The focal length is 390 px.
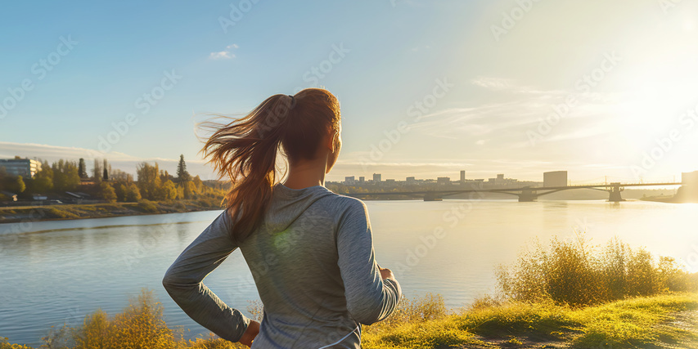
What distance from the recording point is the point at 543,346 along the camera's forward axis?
219 inches

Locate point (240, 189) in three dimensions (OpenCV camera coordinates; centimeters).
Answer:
(-36, 5, 130)

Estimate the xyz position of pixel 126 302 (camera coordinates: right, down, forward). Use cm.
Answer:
(-1230, 707, 2136)

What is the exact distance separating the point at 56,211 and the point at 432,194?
68.1 metres

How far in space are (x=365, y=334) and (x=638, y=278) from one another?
11.4 meters

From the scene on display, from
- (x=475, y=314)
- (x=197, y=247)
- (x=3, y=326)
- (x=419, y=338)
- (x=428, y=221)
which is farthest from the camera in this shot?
(x=428, y=221)

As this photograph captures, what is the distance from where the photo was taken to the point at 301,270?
1.19 m

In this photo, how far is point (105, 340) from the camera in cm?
1055

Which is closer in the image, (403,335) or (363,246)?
(363,246)

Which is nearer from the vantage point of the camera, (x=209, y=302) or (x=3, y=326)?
(x=209, y=302)

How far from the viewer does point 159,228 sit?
179 ft

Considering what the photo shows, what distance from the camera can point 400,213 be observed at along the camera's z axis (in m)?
68.9

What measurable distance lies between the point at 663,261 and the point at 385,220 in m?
42.6

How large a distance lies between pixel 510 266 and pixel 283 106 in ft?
80.6

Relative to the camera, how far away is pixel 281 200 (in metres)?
1.22

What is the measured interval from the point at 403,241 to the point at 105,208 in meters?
68.5

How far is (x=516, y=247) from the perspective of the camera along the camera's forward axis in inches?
1290

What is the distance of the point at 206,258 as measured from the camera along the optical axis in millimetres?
1344

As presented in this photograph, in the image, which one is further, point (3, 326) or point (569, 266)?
point (3, 326)

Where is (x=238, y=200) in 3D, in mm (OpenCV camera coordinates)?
(-360, 87, 1269)

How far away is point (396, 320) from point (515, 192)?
61789 mm

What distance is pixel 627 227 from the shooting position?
4365cm

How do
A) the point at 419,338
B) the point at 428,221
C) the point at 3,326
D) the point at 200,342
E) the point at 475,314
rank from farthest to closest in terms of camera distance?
the point at 428,221, the point at 3,326, the point at 200,342, the point at 475,314, the point at 419,338
